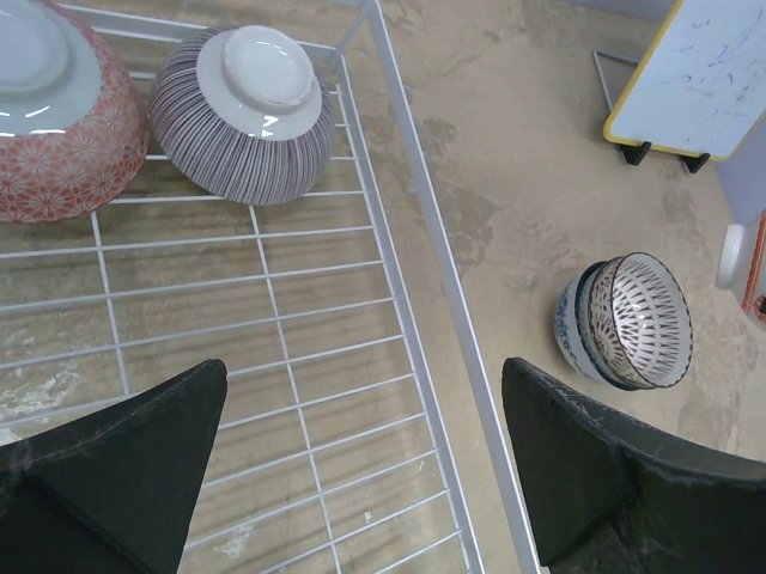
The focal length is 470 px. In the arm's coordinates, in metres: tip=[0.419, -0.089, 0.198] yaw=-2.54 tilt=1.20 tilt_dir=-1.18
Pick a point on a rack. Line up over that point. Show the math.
Rack: pixel (171, 250)
Going straight down, the gripper lands at: (245, 406)
Offset right in the image ~ -0.057 m
Offset up in the image ~ 0.096 m
Image right, in the arm's axes = (cos(yaw), sin(yaw)) = (cos(-2.54), sin(-2.54)) = (-0.824, -0.566)
Image up, in the arm's axes = (-sin(yaw), cos(yaw)) = (0.566, -0.824)
Move = offset right * image right + offset up * image up = -0.057 * (-0.824, -0.566) + 0.096 * (0.566, -0.824) = (0.101, -0.047) m
Goal = tip + move = (0.419, -0.089) + (0.101, -0.047) = (0.520, -0.136) m
Length of the move = sqrt(0.101**2 + (-0.047)**2) = 0.111 m
Lined up already (within 0.02 m)? 0.111 >= 0.02, so no
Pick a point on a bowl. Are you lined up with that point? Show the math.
Bowl: pixel (241, 114)
Going straight down, the gripper lands at: (245, 406)
Offset right in the image ~ -0.035 m
Offset up in the image ~ 0.143 m
Image right, in the arm's axes = (cos(yaw), sin(yaw)) = (cos(-2.54), sin(-2.54)) = (-0.824, -0.566)
Image up, in the arm's axes = (-sin(yaw), cos(yaw)) = (0.566, -0.824)
Move = offset right * image right + offset up * image up = -0.035 * (-0.824, -0.566) + 0.143 * (0.566, -0.824) = (0.110, -0.098) m
Goal = tip + move = (0.419, -0.089) + (0.110, -0.098) = (0.529, -0.187) m
Length of the move = sqrt(0.110**2 + (-0.098)**2) = 0.147 m
Lined up (within 0.02 m)? 0.147 >= 0.02, so no
